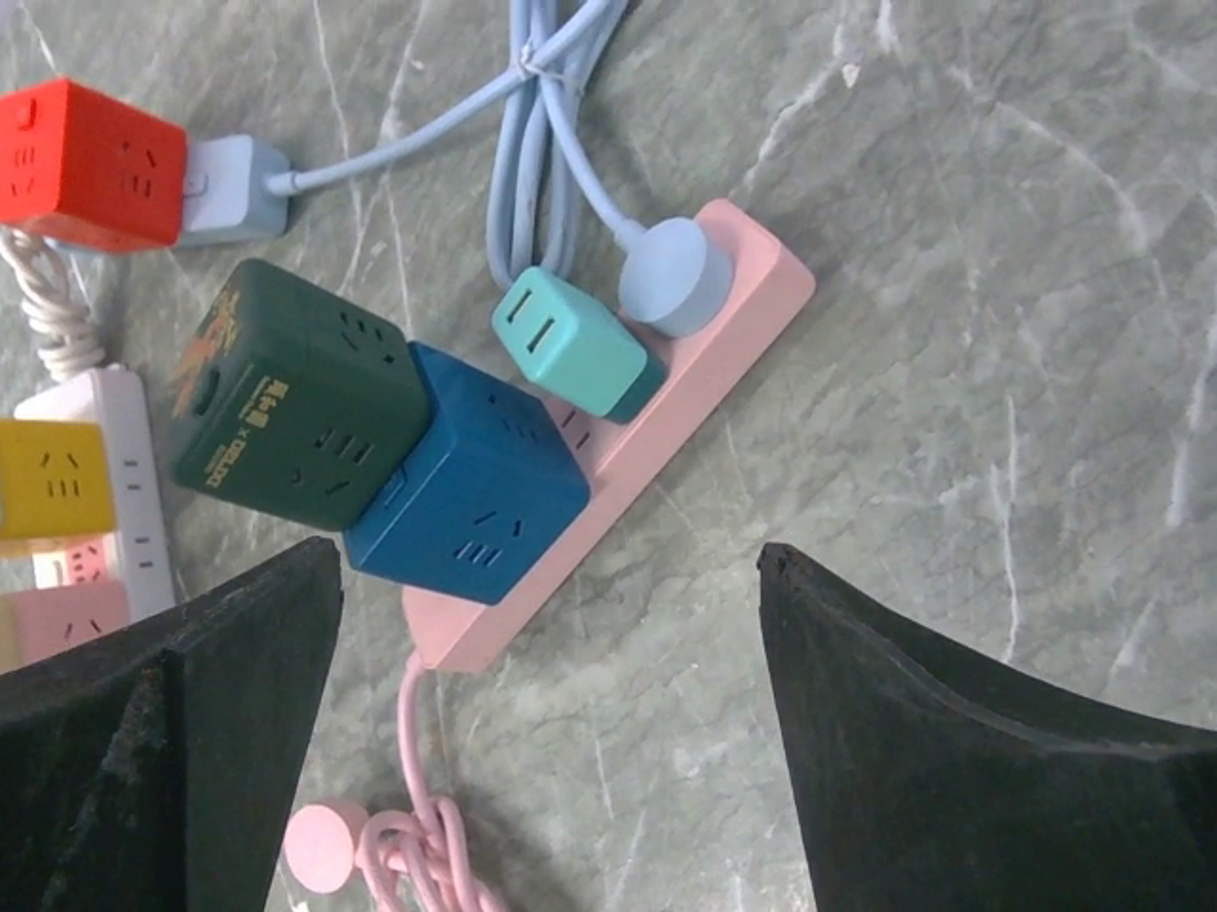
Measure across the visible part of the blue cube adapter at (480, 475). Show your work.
Physical size ≈ 7.5 cm
Opposite edges: (439, 591), (513, 386)
Apparent size = √((513 - 439)² + (591 - 386)²) = 218 px
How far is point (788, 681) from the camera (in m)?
0.12
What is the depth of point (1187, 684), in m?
0.24
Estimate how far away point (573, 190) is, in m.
0.33
